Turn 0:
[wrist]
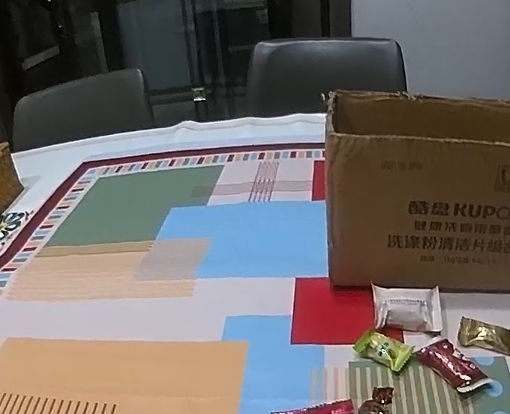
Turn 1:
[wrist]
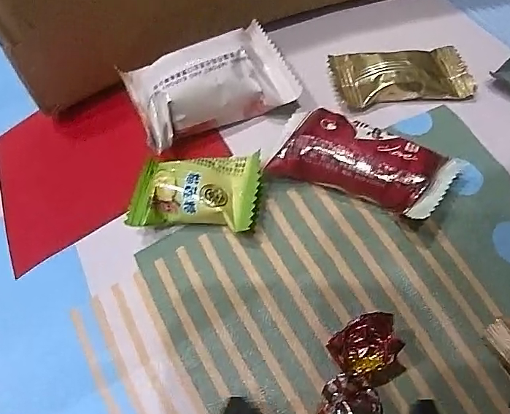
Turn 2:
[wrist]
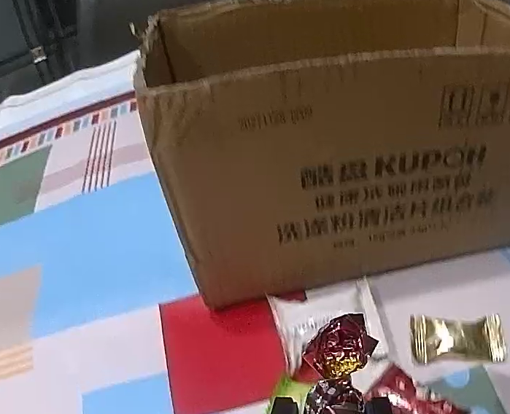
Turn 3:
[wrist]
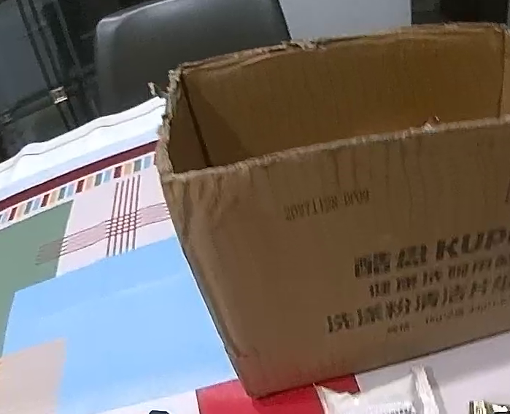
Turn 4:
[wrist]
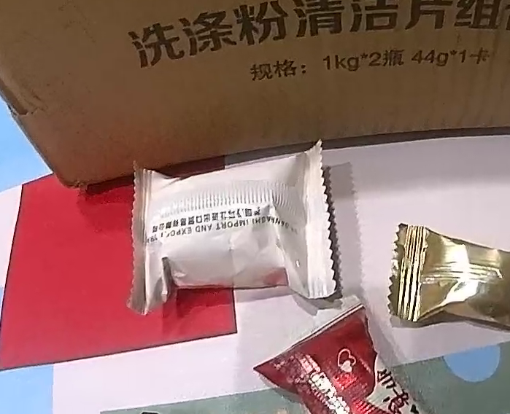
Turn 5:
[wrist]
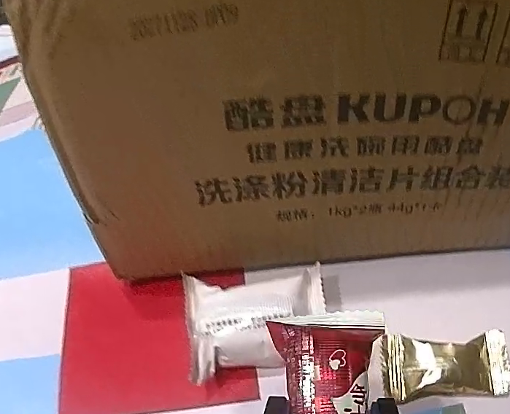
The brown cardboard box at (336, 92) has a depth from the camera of 5.7 inches.
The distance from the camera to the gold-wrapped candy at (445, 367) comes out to 6.6 inches.
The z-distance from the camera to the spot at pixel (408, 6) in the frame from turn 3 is 50.9 inches.
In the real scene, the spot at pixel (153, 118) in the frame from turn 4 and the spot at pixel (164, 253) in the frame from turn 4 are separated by 1.9 inches, point to point.
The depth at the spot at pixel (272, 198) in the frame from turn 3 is 6.4 inches.
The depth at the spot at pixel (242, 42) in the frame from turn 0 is 63.8 inches.
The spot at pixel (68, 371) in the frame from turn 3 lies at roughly 11.6 inches from the camera.
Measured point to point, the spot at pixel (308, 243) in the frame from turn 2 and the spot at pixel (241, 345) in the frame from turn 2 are 2.9 inches apart.
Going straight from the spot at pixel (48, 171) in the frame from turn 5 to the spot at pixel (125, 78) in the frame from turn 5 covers 7.5 inches.
